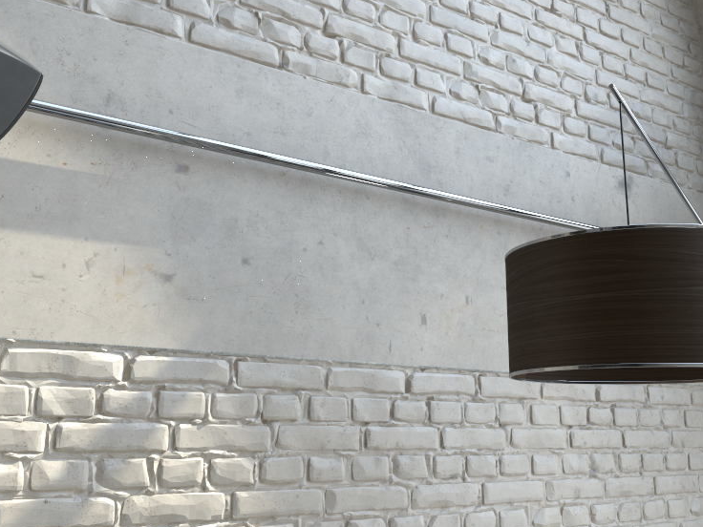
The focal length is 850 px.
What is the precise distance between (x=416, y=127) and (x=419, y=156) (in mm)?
90

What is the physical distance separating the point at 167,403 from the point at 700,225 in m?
1.21

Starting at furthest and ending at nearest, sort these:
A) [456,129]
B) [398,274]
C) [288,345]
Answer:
[456,129] > [398,274] > [288,345]

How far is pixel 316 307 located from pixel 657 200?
5.43ft

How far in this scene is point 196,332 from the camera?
6.65 feet

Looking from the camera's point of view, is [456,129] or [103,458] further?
[456,129]

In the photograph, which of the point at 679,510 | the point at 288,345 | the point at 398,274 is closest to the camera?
the point at 288,345

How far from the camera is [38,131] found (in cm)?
188

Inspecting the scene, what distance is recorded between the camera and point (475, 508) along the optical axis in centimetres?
246

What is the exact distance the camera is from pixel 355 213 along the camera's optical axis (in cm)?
236

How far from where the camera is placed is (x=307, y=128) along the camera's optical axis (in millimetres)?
2313

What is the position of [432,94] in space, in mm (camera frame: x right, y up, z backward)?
(253, 528, -2627)

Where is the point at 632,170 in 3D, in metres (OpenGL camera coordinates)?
(1.07, 0.35, -3.18)

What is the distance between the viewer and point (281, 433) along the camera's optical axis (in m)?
2.12

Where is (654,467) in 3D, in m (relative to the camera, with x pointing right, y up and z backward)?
(1.05, -0.71, -2.96)

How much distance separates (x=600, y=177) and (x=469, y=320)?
2.89ft

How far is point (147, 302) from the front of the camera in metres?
1.97

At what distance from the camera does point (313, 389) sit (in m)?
2.20

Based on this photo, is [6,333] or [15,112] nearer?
[15,112]

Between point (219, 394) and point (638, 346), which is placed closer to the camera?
point (638, 346)

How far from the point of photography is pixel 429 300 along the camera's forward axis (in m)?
2.47

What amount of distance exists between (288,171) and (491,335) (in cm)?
83

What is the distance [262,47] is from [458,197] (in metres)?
0.73
